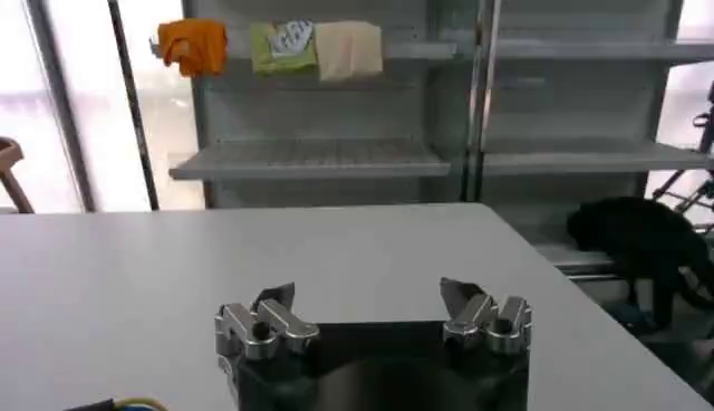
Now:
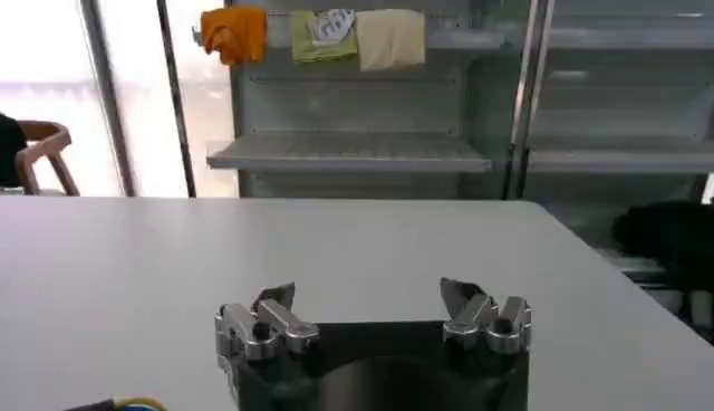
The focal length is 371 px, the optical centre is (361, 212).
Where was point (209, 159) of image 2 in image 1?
[172, 170]
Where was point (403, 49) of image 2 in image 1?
[361, 60]
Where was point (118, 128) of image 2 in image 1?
[75, 142]
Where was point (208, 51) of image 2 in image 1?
[166, 63]
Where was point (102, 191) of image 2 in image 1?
[58, 207]
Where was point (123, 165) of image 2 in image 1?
[80, 179]
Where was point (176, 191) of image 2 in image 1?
[138, 204]
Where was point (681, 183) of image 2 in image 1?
[626, 180]
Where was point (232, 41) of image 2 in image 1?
[192, 53]
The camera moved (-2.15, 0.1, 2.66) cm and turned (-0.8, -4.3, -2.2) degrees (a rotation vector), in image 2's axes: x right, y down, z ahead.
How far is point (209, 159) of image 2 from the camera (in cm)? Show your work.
Match in image 1: (172, 170)
Lens distortion: small
Corrected for the turn = (172, 170) rotated by (0.8, 4.3, 2.2) degrees = (207, 160)
Shift in x = 207 − 209 = -2 px, too small to triangulate
Estimated depth ≈ 118.6 cm
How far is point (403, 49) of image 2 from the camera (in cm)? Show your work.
Match in image 1: (361, 60)
Lens distortion: small
Corrected for the turn = (361, 60) rotated by (0.8, 4.3, 2.2) degrees = (395, 54)
Shift in x = 395 − 403 = -8 px, too small to triangulate
Estimated depth ≈ 105.2 cm
